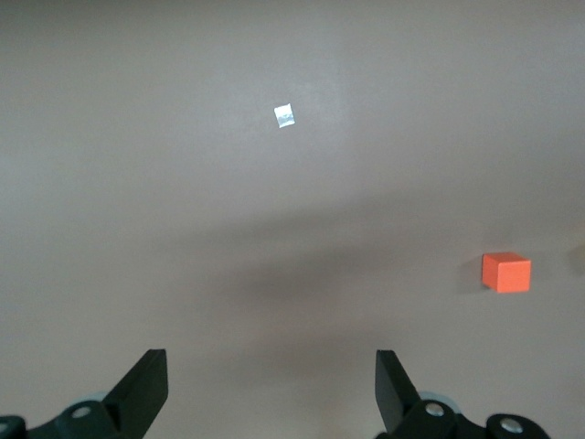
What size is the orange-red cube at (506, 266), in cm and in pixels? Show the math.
Physical span: about 6.3 cm
Edges: (506, 252), (506, 292)
Apparent span = 292 - 252 = 40 px
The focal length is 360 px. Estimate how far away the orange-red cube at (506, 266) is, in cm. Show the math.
Depth = focal length * physical span / apparent span = 360 * 6.3 / 40 = 56.7 cm
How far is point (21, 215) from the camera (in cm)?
55.8
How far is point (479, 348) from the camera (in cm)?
60.9
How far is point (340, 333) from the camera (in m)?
0.599
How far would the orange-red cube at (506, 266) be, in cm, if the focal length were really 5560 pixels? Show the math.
Depth = focal length * physical span / apparent span = 5560 * 6.3 / 40 = 875.7 cm
